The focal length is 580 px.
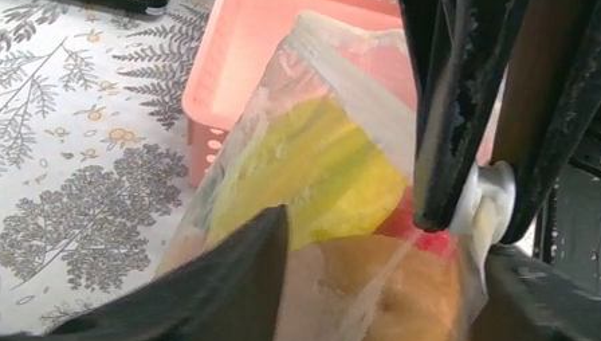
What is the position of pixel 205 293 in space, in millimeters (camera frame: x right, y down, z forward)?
(-14, 19, 93)

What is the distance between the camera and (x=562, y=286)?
92 millimetres

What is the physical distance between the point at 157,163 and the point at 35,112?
0.094 m

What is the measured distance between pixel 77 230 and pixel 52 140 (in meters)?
0.078

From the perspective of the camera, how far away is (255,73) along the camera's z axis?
1.660ft

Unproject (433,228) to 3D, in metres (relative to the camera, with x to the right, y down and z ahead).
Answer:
(0.025, 0.011, 0.107)

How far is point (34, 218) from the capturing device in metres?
0.383

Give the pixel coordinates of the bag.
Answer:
[368, 338]

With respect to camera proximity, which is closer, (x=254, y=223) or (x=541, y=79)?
(x=541, y=79)

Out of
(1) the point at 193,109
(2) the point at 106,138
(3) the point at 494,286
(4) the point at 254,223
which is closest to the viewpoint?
(3) the point at 494,286

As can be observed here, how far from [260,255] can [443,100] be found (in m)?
0.049

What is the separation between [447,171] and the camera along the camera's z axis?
0.099m

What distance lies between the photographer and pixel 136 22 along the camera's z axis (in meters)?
0.521

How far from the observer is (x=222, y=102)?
18.66 inches

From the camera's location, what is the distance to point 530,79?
0.319ft

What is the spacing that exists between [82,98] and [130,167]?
74 mm

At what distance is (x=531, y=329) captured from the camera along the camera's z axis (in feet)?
0.248

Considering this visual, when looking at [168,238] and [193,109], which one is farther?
[168,238]
